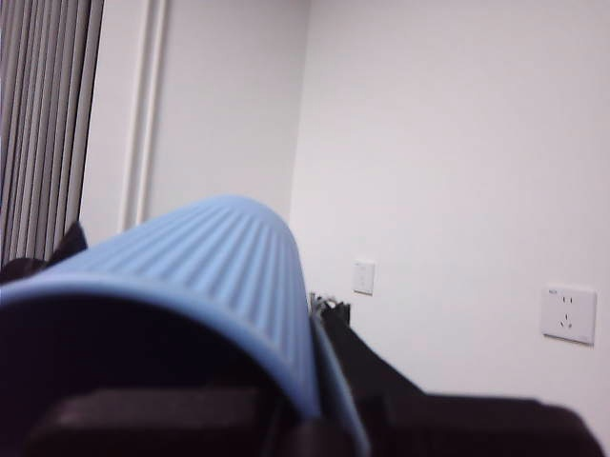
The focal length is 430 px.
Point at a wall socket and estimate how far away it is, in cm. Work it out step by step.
Position in the image: (569, 315)
Opposite edges: (566, 340), (569, 286)
Span in the image = √((569 − 566)² + (340 − 286)²) = 54 px
Physical span ≈ 9.4 cm
Depth = focal length × physical span ÷ span in the image = 430 × 9.4 ÷ 54 = 74.9 cm
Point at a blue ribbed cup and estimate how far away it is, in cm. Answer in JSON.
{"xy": [211, 248], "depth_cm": 10.0}
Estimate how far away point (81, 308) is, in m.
0.130
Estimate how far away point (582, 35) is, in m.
0.775
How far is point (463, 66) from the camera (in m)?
0.986
